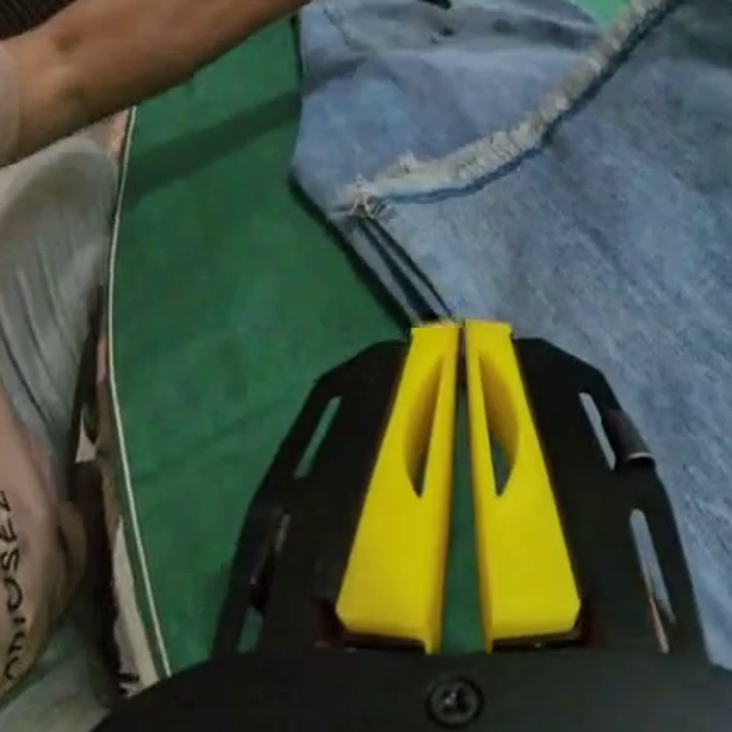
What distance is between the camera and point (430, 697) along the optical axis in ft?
0.154

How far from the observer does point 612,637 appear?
0.052 m

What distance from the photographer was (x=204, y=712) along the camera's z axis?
0.049 meters

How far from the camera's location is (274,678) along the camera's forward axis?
0.052 metres

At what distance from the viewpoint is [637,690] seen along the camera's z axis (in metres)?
0.041

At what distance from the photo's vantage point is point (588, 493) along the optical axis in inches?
2.80

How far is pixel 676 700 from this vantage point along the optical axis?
38mm
